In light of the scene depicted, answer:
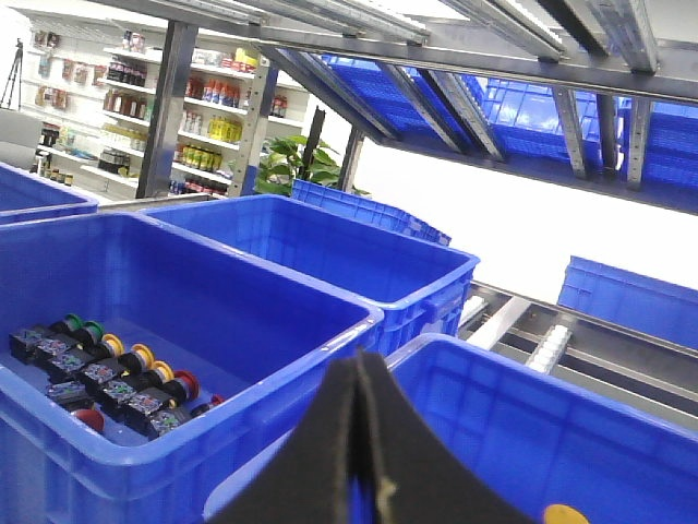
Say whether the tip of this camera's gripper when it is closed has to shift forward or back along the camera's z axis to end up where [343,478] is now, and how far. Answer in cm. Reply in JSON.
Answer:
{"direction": "back", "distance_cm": 4.6}

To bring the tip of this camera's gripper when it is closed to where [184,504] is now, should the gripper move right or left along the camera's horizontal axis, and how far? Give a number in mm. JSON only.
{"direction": "left", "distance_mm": 108}

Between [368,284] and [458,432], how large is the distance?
1.372ft

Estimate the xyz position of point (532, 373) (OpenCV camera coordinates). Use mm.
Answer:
(169, 112, 488)

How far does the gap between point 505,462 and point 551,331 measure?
61.3 cm

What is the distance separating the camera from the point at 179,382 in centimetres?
60.5

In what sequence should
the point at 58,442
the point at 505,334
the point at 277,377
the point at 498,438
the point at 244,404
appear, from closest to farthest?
the point at 58,442 → the point at 244,404 → the point at 277,377 → the point at 498,438 → the point at 505,334

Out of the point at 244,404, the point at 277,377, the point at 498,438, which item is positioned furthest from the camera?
the point at 498,438

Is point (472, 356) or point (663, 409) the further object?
point (663, 409)

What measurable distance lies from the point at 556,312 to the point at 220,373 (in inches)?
29.17

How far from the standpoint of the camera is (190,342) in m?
0.714

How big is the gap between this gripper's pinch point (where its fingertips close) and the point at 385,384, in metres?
0.021

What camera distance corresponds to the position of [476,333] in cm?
91.0

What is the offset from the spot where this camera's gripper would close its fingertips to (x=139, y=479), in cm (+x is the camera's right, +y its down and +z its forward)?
(-12.1, 10.0, 19.4)

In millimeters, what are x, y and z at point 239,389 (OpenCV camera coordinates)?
(-129, 169, 651)

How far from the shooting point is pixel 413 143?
86.19 inches

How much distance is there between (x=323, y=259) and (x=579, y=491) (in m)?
0.582

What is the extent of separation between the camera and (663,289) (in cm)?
135.5

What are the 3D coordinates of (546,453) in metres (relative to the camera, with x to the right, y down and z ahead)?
(0.182, 0.184, 0.490)

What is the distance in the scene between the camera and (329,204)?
177.8cm

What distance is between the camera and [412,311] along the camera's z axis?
24.68 inches

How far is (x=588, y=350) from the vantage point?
1.092 m

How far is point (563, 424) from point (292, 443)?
1.514ft

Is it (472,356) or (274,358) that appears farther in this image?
(274,358)

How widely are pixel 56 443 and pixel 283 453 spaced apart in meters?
0.302

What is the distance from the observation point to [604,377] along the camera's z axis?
1.051 metres

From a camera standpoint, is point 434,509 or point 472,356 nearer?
point 434,509
